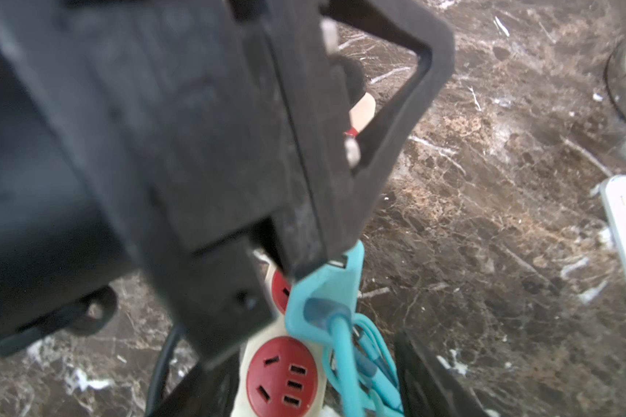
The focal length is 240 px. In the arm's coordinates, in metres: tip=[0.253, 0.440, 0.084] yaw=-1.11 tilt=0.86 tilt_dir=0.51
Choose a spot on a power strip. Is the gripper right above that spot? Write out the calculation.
Power strip: at (283, 374)
Where the gripper would land: (324, 329)
Gap right in the picture ~ -0.020 m
Gap up in the picture ~ -0.018 m
Picture right, in the arm's axes = (cos(yaw), sin(yaw)) = (cos(-1.11), sin(-1.11)) = (0.445, -0.896)
Picture up, in the arm's axes = (-sin(yaw), cos(yaw)) = (0.896, 0.445)
Move = gap right * picture right + gap up * picture up = -0.020 * (0.445, -0.896) + (-0.018) * (0.896, 0.445) = (-0.025, 0.010) m
Goal = tip + move = (0.253, 0.440) + (-0.025, 0.010) = (0.228, 0.450) m
Length of the move = sqrt((-0.025)**2 + 0.010**2) = 0.027 m
Lined up (within 0.02 m)? 0.027 >= 0.02, so no
